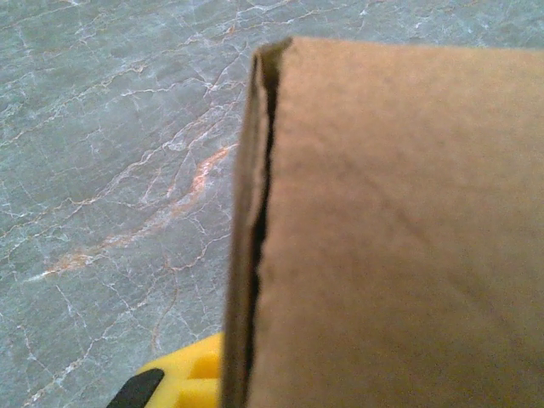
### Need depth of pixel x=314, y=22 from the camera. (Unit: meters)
0.234 m

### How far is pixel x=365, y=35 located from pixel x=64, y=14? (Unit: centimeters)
22.3 cm

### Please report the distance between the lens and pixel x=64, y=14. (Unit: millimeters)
249 mm

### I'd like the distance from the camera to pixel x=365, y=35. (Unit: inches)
8.9 in

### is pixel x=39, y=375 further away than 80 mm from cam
Yep

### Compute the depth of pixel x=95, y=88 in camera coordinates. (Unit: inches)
8.5 in

